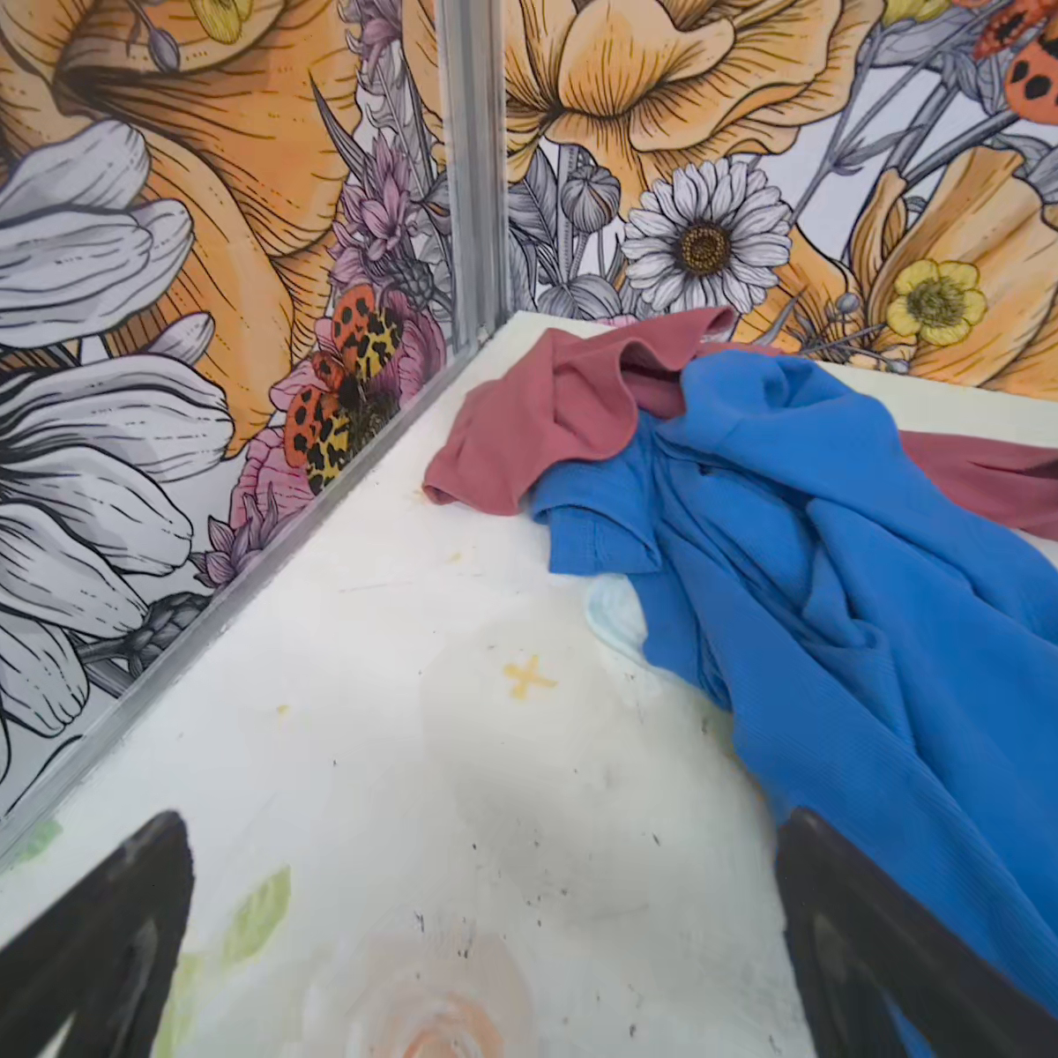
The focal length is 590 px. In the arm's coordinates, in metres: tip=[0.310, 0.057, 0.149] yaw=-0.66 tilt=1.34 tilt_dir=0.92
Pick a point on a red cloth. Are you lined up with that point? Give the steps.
Red cloth: at (541, 413)
Going straight down, the gripper lands at: (503, 1054)
Error right in the image: about 0.029 m
Error up in the image: about 0.248 m
Image right, in the arm's axes = (cos(yaw), sin(yaw)) = (cos(-0.66), sin(-0.66)) = (0.790, -0.613)
Image up, in the arm's axes = (-sin(yaw), cos(yaw)) = (0.613, 0.790)
Move = error right * image right + error up * image up = 0.029 * (0.790, -0.613) + 0.248 * (0.613, 0.790) = (0.175, 0.178) m
Target = tip + move = (0.310, 0.057) + (0.175, 0.178) = (0.485, 0.235) m
Distance to move = sqrt(0.175^2 + 0.178^2) = 0.250 m
Lined up (within 0.02 m)? 0.250 >= 0.02, so no
